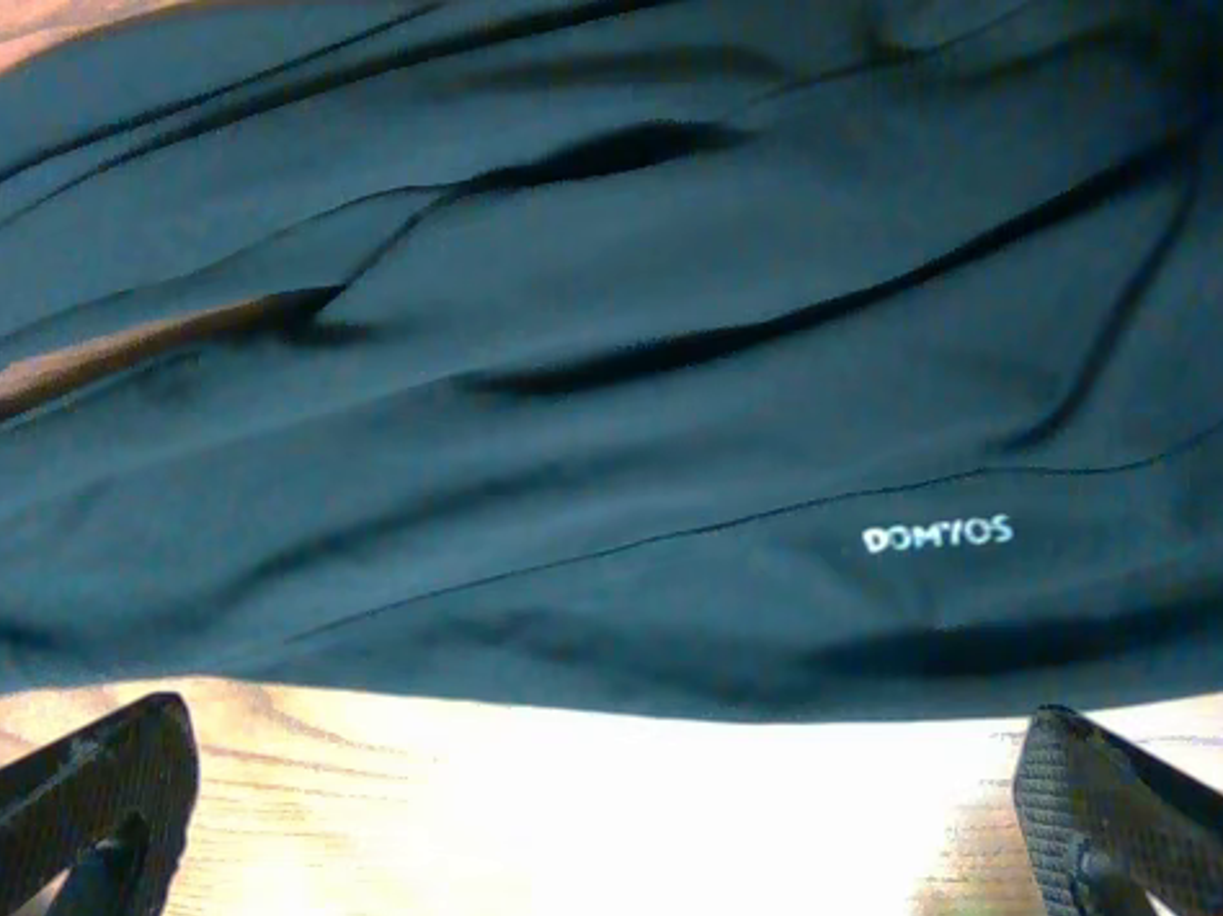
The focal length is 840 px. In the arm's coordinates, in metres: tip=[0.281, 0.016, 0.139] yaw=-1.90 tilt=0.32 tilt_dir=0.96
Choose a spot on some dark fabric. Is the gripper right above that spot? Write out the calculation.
Dark fabric: pixel (834, 383)
Where the gripper would land: (779, 412)
Gap right in the image ≈ 0.014 m
Gap up in the image ≈ 0.010 m
Image right, in the arm's axes = (cos(yaw), sin(yaw)) = (cos(-1.90), sin(-1.90)) = (-0.323, -0.946)
Image up, in the arm's axes = (-sin(yaw), cos(yaw)) = (0.946, -0.323)
Move = gap right × image right + gap up × image up = 0.014 × (-0.323, -0.946) + 0.010 × (0.946, -0.323) = (0.005, -0.016) m
New position = tip + move = (0.281, 0.016) + (0.005, -0.016) = (0.286, 0.000) m
Distance to move = √(0.005² + (-0.016)²) = 0.017 m
Lined up (within 0.02 m)? 0.017 < 0.02, so yes
